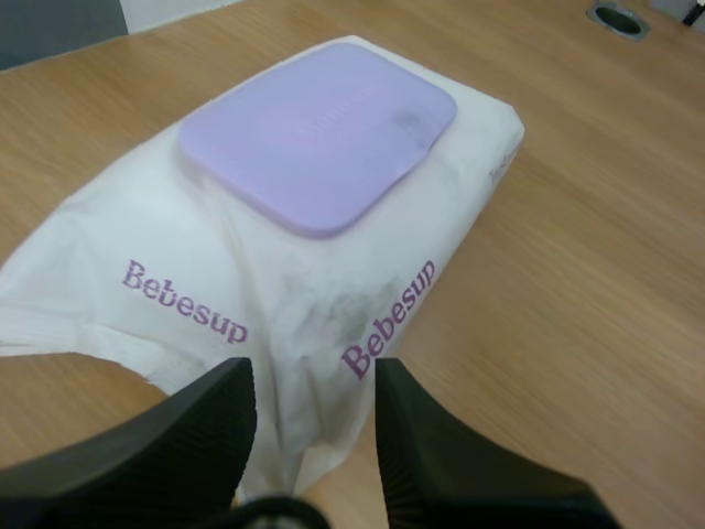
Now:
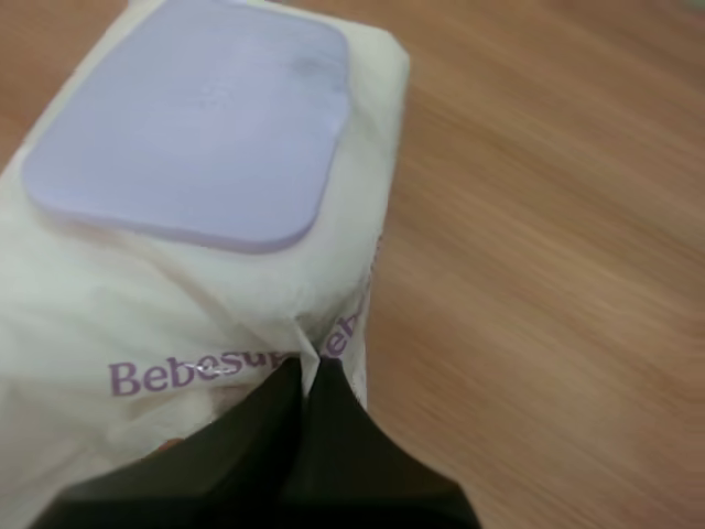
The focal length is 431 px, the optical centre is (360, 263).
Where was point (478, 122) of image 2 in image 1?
[557, 171]
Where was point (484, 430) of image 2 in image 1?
[547, 450]
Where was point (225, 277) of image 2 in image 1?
[362, 272]
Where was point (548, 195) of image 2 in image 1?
[620, 244]
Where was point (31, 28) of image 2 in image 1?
[187, 64]
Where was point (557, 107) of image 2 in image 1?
[634, 163]
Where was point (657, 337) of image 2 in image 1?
out of view
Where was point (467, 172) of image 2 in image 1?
[544, 215]
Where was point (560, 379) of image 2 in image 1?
[623, 416]
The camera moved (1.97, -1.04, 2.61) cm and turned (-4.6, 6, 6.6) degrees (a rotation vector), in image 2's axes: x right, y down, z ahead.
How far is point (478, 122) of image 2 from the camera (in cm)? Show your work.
Same point in image 1: (557, 171)
Lens distortion: small
Without the rotation = (557, 171) rotated by (4.6, -6, -6.6) degrees = (495, 119)
Parallax in x = 495 - 478 = 17 px
Pixels from centre = 495 - 360 = 135 px
Depth = (focal length × move right - pixels from centre × move ahead) / parallax = (431 × 1.97 - 135 × 2.61) / 17 = (849.07 - 352.35) / 17 = 496.72 / 17 = 29.2 cm
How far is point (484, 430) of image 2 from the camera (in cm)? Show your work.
Same point in image 1: (547, 450)
Lens distortion: small
Without the rotation = (547, 450) rotated by (4.6, -6, -6.6) degrees = (508, 385)
Parallax in y = 385 - 430 = -45 px
Pixels from centre = 385 - 263 = 122 px
Depth = (focal length × move down - pixels from centre × move ahead) / parallax = (431 × (-1.04) - 122 × 2.61) / (-45) = (-448.24 - 318.42) / (-45) = -766.66 / (-45) = 17.0 cm
